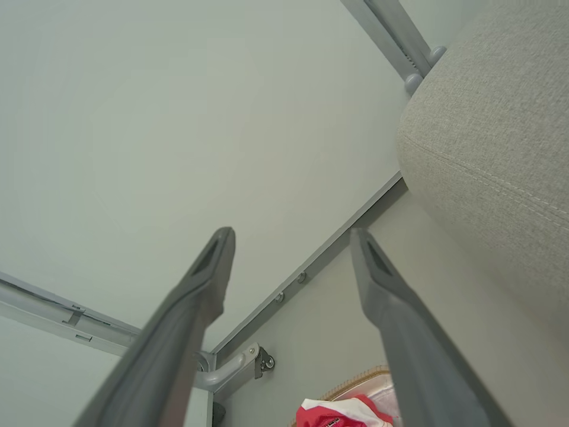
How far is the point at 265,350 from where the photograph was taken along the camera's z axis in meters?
0.812

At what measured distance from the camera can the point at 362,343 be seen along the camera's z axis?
0.642m

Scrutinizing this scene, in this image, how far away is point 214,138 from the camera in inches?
24.92

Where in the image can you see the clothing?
(335, 415)

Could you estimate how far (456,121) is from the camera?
291mm

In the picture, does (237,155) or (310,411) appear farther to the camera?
(237,155)

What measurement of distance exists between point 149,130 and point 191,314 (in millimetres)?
618

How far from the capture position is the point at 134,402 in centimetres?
5.4

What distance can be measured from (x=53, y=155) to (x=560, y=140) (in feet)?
2.556

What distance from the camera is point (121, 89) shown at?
0.552m

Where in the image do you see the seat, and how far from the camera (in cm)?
[543,137], 20.7 cm

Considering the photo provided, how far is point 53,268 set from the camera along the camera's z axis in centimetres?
71.7

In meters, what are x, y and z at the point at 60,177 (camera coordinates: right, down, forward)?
(-0.483, -0.077, 0.610)

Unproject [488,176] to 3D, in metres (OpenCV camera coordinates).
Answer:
(0.174, -0.032, 0.247)

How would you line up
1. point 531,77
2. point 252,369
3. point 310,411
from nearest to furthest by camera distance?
1. point 531,77
2. point 310,411
3. point 252,369

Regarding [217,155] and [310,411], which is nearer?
[310,411]

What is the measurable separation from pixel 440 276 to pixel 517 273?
0.362 m

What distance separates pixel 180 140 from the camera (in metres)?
0.624

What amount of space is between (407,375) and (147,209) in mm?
716
